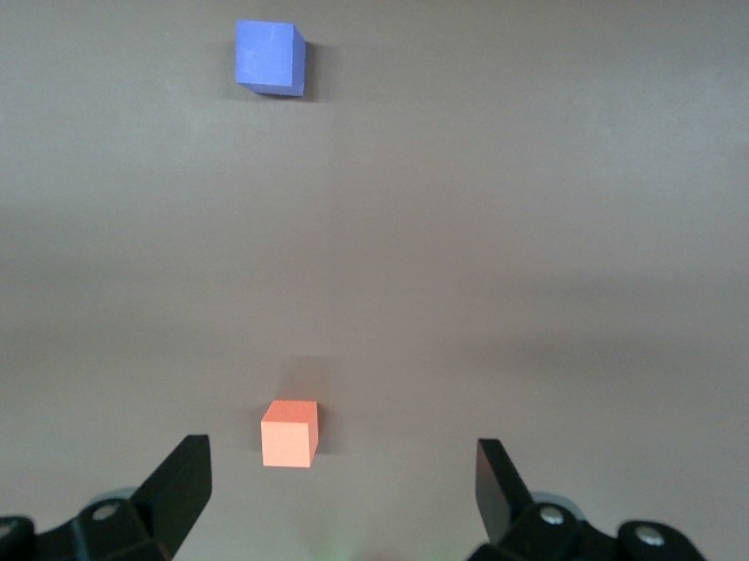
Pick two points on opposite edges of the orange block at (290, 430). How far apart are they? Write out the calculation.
Actual size ≈ 8.4 cm
Opposite edges: (290, 400), (290, 466)
Size in the image = 466 - 400 = 66 px
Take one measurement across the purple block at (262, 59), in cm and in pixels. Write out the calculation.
Actual size ≈ 7.6 cm
Opposite edges: (235, 59), (306, 59)
Size in the image = 306 - 235 = 71 px
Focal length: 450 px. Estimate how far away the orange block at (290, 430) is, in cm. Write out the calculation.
Distance = focal length * actual size / size in the image = 450 * 8.4 / 66 = 57.3 cm
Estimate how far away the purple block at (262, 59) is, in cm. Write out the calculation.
Distance = focal length * actual size / size in the image = 450 * 7.6 / 71 = 48.2 cm
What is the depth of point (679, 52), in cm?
49.8
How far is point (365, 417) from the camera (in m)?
0.62
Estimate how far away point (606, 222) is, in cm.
54.3
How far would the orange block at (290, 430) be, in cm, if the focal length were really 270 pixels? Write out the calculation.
Distance = focal length * actual size / size in the image = 270 * 8.4 / 66 = 34.4 cm
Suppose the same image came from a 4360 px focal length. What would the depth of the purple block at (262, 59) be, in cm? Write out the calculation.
Distance = focal length * actual size / size in the image = 4360 * 7.6 / 71 = 466.7 cm
